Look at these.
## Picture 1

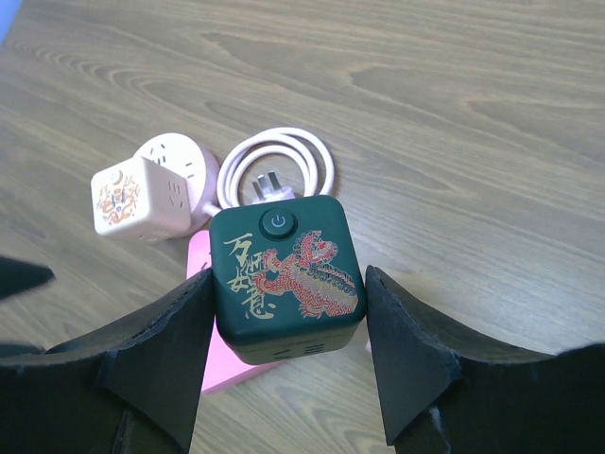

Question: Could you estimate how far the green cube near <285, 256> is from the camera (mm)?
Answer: Approx. 143 millimeters.

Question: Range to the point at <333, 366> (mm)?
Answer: Approx. 300 millimeters.

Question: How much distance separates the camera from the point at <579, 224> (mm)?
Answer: Approx. 260 millimeters.

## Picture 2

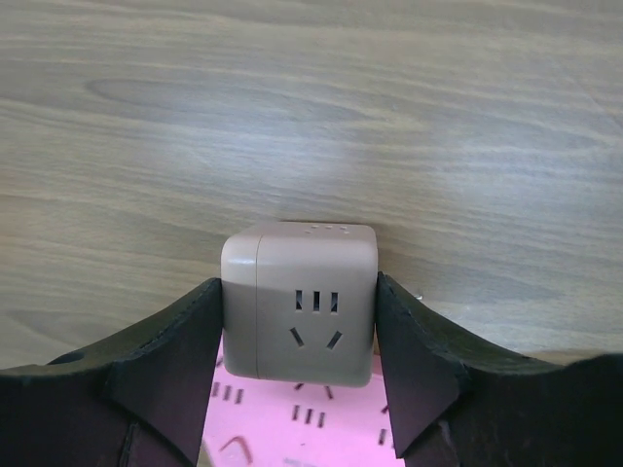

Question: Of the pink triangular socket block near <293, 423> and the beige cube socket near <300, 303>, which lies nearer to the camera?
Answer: The beige cube socket.

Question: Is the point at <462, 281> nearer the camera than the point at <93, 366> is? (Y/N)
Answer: N.

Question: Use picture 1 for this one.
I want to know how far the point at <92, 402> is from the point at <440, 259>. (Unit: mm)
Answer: Approx. 265 millimeters.

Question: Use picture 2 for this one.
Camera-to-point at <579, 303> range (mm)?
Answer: Approx. 186 millimeters.

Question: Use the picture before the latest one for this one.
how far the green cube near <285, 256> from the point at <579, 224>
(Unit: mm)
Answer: Approx. 233 millimeters.

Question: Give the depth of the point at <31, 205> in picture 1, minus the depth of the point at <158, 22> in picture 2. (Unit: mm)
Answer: 262 millimeters.

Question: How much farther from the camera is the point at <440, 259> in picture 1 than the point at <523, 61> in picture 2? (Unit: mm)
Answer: 114 millimeters.

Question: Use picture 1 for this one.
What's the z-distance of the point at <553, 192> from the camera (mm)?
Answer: Approx. 269 millimeters.

